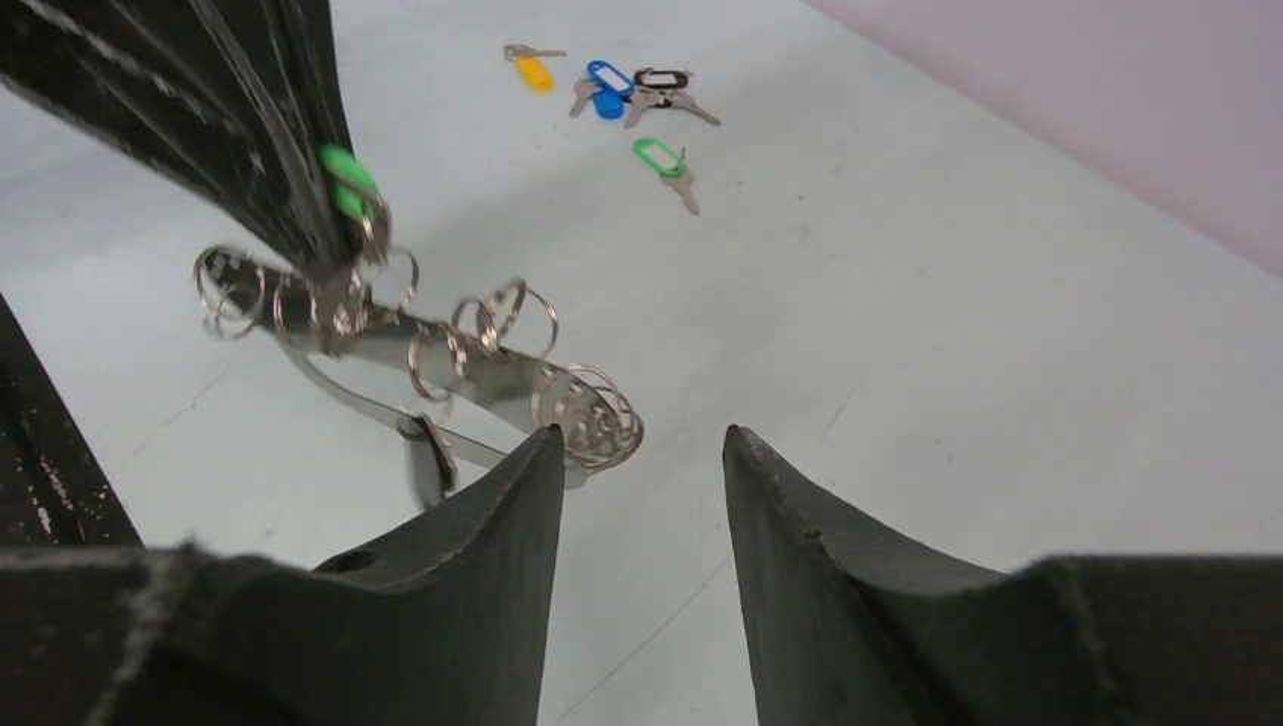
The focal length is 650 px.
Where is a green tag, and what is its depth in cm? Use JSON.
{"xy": [341, 162], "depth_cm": 15.0}
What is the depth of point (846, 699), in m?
0.067
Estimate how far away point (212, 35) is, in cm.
12.6
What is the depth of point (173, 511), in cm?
31.2
